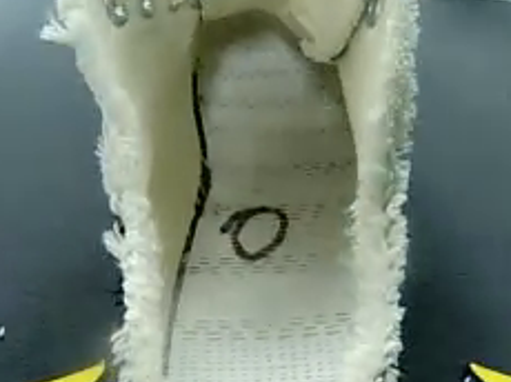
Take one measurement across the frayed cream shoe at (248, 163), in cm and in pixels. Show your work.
True size: about 7.4 cm
Edge pixels: (107, 193), (412, 129)
Apparent size = sqrt((412 - 107)^2 + (193 - 129)^2) = 312 px
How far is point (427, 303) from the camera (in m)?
0.16
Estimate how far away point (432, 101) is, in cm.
24.2
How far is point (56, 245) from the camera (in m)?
0.17
